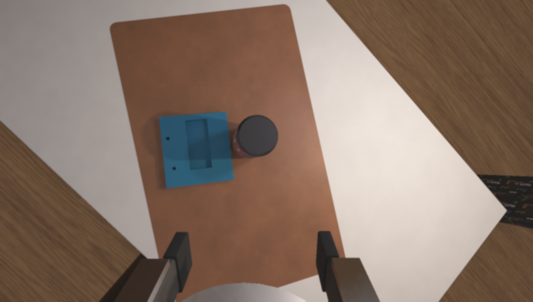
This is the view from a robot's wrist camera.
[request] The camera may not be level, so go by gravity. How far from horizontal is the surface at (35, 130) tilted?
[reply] 0 degrees.
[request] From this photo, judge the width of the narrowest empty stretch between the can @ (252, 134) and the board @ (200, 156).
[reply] 0.5 cm.
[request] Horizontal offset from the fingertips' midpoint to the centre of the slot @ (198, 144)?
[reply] 11.0 cm.
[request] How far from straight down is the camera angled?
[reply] 11 degrees.
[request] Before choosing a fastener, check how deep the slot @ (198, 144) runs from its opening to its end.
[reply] 1.0 cm.
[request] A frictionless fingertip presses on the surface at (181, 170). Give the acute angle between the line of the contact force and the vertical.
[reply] 0 degrees.
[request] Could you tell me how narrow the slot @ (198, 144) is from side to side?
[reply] 4.0 cm.
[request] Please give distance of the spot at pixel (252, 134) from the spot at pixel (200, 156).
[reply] 14.9 cm.
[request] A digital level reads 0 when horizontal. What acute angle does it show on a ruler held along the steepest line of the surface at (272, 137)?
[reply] 1 degree.
